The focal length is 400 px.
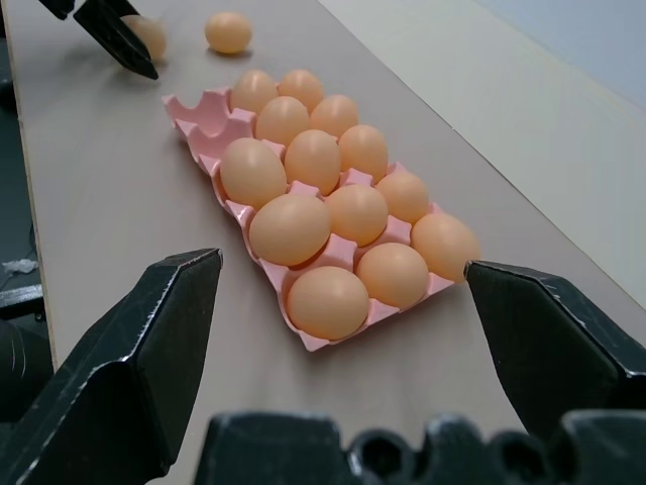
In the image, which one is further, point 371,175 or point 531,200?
point 531,200

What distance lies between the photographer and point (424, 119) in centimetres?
42.7

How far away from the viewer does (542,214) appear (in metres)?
0.35

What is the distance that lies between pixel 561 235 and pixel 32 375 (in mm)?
534

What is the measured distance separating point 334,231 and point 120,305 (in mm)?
182

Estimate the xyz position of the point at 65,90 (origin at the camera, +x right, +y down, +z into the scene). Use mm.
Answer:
(-214, -128, 335)

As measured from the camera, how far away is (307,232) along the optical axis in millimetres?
217

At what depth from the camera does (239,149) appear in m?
0.25

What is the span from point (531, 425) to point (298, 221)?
0.16 meters

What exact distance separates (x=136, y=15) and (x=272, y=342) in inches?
12.82

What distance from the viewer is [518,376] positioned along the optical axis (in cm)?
8.0

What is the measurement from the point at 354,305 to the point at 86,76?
32.8cm

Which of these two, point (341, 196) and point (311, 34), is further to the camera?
point (311, 34)

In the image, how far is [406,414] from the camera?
0.21 meters

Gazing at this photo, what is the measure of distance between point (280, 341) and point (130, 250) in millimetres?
108

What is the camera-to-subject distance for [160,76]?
1.242 feet

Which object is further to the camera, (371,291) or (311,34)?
(311,34)

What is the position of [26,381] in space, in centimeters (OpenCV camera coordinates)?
(-29.9, 14.4, 40.5)

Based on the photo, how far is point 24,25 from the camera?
38.9 centimetres

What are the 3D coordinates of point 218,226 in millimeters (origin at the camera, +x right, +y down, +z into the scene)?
(-67, -10, 272)

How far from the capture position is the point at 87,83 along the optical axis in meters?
0.35

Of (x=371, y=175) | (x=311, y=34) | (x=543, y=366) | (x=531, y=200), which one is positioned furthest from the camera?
(x=311, y=34)

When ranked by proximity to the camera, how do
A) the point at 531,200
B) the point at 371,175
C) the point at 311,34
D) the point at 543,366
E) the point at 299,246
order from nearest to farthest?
the point at 543,366
the point at 299,246
the point at 371,175
the point at 531,200
the point at 311,34
